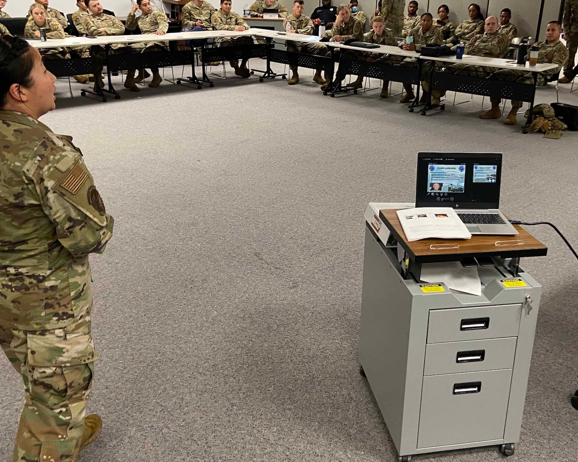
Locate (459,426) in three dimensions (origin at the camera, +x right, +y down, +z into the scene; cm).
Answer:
(56, 64, 194)

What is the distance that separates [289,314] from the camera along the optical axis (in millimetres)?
2844

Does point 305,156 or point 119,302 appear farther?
point 305,156

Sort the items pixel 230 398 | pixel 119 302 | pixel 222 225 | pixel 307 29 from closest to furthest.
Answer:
pixel 230 398, pixel 119 302, pixel 222 225, pixel 307 29

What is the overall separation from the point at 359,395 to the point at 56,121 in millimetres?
5307

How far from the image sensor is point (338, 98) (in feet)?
25.5

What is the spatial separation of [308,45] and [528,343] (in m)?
7.32

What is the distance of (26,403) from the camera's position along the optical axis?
1.67m

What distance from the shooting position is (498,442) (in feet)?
6.52

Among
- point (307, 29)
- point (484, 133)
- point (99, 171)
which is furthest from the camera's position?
point (307, 29)

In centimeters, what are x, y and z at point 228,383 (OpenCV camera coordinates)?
(-24, 62, 236)

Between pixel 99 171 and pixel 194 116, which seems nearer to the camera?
pixel 99 171

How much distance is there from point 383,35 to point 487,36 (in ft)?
4.41

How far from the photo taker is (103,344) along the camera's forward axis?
2593mm

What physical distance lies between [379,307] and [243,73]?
24.8 feet

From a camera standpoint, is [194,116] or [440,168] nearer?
[440,168]

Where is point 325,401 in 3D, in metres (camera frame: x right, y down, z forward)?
(0.14, 0.66, 2.27)

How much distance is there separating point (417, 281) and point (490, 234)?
0.29m

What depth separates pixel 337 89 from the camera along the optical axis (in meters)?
7.95

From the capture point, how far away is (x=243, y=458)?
2.00 m

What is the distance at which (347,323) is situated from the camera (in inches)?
109

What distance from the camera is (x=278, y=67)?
10.2m

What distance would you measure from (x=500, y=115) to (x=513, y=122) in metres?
0.34
